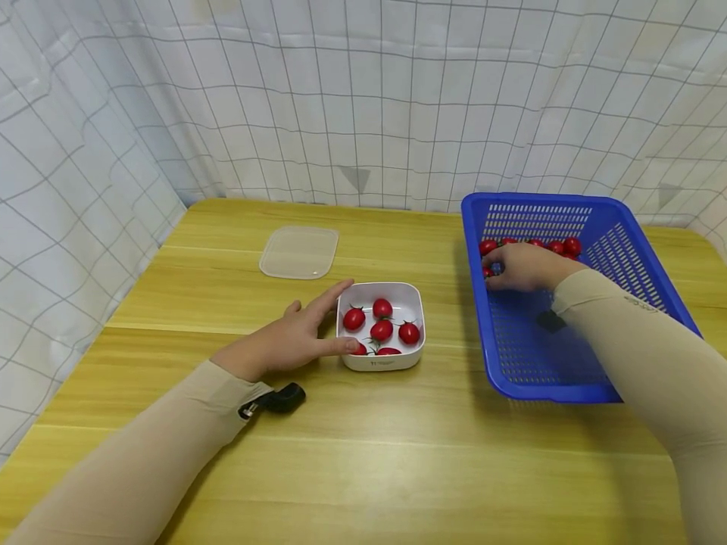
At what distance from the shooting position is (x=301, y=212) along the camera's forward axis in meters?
0.711

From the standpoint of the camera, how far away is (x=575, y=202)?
1.802 feet

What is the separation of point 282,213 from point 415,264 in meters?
0.281

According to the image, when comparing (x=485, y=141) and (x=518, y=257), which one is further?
(x=485, y=141)

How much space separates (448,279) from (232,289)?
0.336 m

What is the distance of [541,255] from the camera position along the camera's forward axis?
1.520 ft

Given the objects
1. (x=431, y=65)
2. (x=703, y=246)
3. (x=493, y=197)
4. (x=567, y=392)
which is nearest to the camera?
(x=567, y=392)

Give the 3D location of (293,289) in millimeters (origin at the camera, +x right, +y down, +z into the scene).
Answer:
(-106, 30, 578)

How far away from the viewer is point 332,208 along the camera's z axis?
2.348ft

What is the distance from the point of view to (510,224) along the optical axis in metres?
0.574

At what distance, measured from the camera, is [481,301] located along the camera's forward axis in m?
0.426

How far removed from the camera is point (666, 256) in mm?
588

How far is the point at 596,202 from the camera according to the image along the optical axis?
541 millimetres

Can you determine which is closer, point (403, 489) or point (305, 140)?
point (403, 489)

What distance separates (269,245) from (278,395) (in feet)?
0.958

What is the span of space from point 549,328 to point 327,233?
0.401 meters

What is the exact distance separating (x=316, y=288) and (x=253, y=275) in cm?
10.5

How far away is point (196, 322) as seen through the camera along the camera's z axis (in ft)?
1.753

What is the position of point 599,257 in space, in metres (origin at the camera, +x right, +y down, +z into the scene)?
(0.387, -0.027, 0.547)

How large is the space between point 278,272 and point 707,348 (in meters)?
0.544

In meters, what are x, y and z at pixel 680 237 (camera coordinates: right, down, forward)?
(0.623, -0.077, 0.634)

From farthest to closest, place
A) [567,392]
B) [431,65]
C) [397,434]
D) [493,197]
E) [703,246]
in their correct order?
[703,246], [493,197], [431,65], [397,434], [567,392]

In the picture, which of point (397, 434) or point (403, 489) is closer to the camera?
point (403, 489)
